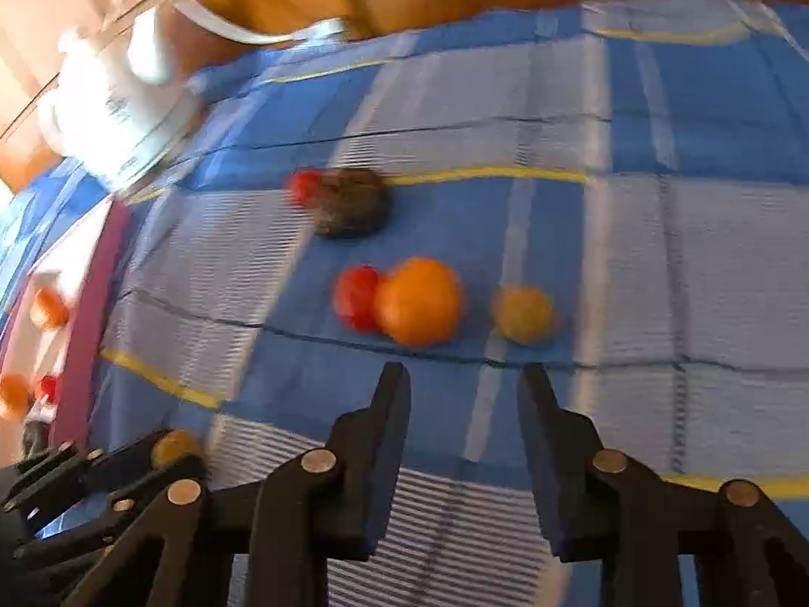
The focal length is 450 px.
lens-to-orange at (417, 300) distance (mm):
184
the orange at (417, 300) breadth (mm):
38
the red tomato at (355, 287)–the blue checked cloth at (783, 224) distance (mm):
211
